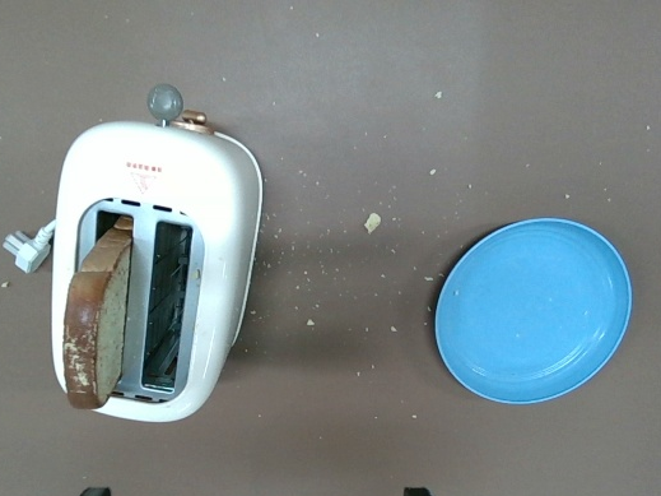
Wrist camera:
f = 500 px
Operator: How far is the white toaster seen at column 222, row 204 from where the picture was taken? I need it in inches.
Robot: ~13.2 inches
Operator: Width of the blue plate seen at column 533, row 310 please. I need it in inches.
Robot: ~7.9 inches
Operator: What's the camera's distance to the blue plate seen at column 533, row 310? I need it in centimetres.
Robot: ~51.8 centimetres
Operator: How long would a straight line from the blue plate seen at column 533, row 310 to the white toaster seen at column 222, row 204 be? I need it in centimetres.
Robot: ~36.0 centimetres
